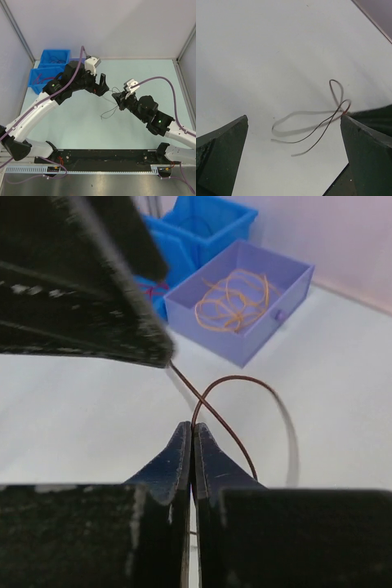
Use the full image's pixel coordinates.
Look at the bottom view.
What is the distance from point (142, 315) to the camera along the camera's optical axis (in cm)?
12.3

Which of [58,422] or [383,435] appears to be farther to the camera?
[58,422]

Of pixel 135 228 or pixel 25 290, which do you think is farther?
pixel 135 228

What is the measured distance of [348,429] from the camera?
455 mm

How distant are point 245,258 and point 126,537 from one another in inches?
27.32

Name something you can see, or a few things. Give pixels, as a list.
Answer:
- cable [237, 377]

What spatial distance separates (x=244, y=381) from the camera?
518 mm

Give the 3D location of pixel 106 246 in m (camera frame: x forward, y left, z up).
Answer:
(0.109, 0.031, 0.050)

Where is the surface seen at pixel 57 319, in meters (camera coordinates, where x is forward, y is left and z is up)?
(0.116, 0.051, 0.026)

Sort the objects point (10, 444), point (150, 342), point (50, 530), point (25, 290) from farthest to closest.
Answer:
point (10, 444)
point (150, 342)
point (25, 290)
point (50, 530)

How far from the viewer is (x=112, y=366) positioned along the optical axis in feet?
1.837

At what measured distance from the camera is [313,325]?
0.583 m

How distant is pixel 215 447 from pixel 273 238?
0.685 meters

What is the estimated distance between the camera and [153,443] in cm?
46.5

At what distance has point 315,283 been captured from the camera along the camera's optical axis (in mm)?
681

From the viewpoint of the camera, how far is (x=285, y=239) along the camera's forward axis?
0.663 m

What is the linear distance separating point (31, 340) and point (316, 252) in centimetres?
65.2

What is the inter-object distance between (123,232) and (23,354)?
0.109m
